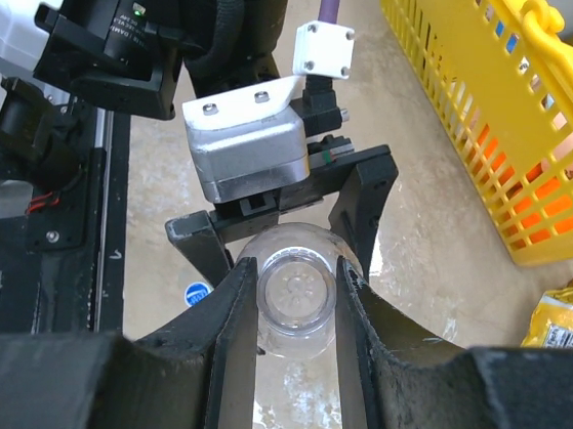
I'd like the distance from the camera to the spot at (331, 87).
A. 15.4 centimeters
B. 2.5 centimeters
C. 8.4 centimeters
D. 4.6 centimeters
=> A
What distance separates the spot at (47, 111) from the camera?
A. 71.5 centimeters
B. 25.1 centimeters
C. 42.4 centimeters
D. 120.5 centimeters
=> C
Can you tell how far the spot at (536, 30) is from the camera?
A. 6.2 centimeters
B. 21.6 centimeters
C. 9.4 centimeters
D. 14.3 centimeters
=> B
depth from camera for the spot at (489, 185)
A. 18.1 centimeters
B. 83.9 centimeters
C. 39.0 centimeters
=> C
